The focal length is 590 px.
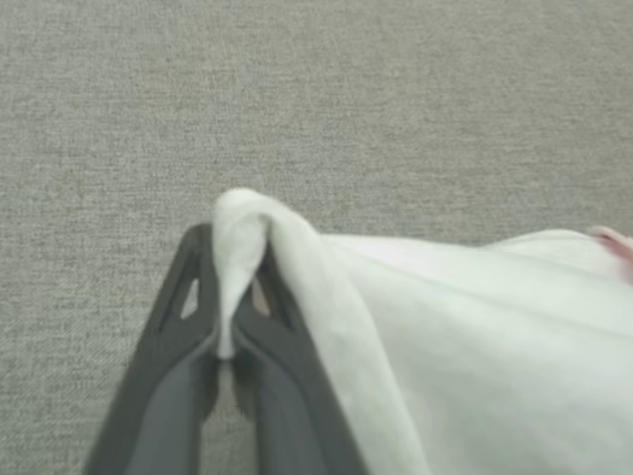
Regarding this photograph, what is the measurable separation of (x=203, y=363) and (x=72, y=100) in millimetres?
144

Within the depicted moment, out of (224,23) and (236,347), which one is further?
(224,23)

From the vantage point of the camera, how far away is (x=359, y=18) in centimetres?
24.9

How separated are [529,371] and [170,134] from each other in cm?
12.7

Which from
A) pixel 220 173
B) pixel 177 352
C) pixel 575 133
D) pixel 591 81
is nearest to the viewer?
pixel 177 352

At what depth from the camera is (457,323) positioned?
107 millimetres

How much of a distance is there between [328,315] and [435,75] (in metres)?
0.166

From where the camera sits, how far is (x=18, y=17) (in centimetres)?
20.8

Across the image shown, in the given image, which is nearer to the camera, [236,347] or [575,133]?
[236,347]

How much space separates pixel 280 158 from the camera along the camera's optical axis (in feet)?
0.624

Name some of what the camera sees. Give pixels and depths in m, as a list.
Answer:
- white sleeve (239, 227): 0.089 m

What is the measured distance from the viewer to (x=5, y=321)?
0.138m

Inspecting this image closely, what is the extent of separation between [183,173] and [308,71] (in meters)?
0.071

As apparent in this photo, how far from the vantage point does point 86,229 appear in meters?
0.158

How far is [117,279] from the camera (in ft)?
0.501

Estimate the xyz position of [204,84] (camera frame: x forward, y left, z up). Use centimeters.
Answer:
(20.4, 4.0, 5.5)

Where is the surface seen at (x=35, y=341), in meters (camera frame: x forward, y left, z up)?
(0.138, 0.070, -0.026)

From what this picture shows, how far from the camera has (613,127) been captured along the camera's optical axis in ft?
0.773
